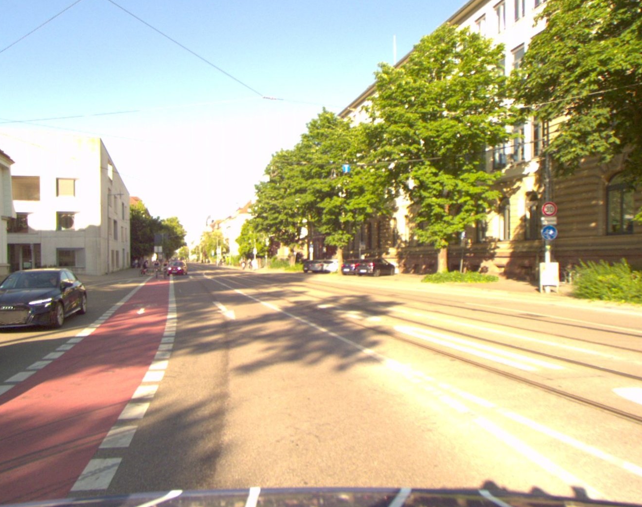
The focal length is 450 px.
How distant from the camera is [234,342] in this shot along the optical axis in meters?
8.87

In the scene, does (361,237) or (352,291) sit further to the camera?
(361,237)

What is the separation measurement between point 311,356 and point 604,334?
21.3 feet

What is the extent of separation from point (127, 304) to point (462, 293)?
1451 centimetres

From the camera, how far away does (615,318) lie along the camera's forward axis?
13.4 meters

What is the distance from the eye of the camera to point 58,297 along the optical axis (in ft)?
32.4

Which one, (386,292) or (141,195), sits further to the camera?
(141,195)

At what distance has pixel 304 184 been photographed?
136 ft

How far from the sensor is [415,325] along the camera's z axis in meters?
11.2

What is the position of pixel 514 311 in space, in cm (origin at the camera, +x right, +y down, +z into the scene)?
(566, 177, 1453)

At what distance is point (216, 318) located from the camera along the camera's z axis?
1216cm

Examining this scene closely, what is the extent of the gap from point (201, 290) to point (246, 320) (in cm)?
1088

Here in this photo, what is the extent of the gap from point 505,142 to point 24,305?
26.4 metres

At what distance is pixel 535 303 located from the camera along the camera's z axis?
17.6 meters

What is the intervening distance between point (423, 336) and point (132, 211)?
244 ft

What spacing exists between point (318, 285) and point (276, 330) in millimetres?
17022

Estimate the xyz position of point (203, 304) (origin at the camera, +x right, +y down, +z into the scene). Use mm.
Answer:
(-4394, 1862, 15738)

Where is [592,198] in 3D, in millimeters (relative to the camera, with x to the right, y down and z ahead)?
(13281, -2701, 24879)

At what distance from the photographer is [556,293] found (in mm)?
20658

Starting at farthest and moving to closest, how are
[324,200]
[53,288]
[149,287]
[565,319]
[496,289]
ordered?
[324,200] > [149,287] > [496,289] > [565,319] > [53,288]

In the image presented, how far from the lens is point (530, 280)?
28536 millimetres

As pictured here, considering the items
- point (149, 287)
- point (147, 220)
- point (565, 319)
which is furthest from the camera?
point (147, 220)

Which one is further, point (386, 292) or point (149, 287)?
point (149, 287)
